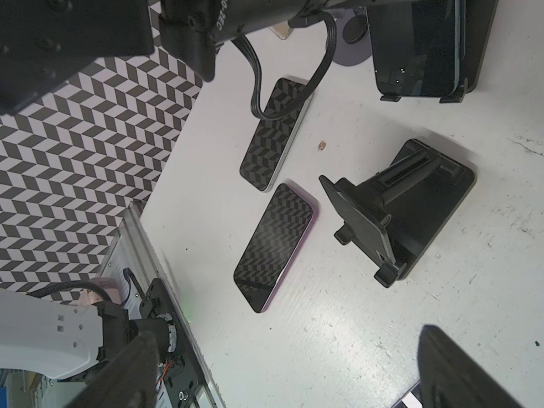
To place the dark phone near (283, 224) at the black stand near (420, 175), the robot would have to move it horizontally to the right in the image.
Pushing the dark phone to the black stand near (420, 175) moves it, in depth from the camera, closer
